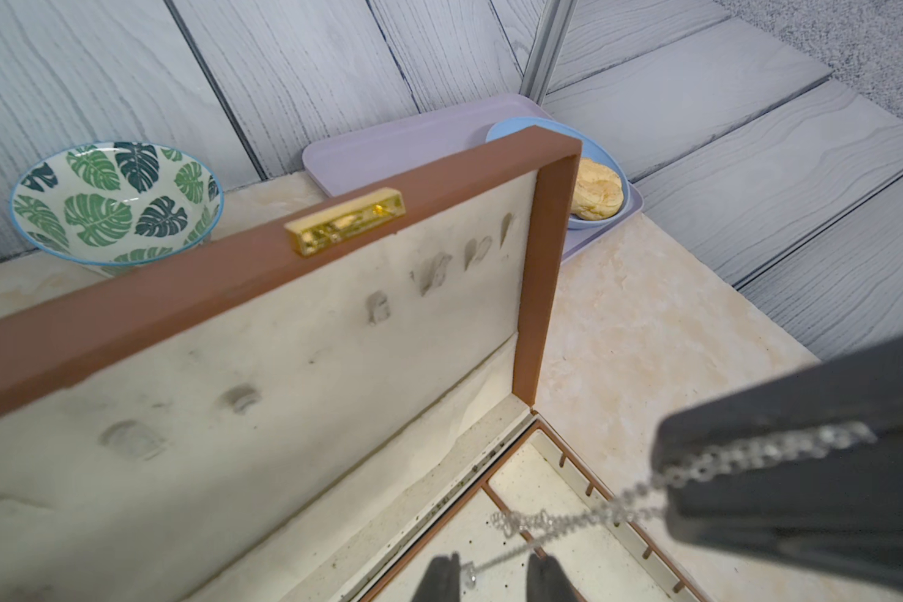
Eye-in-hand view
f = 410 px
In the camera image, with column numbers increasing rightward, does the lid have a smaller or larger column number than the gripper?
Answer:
smaller
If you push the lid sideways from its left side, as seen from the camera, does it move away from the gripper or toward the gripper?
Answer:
toward the gripper
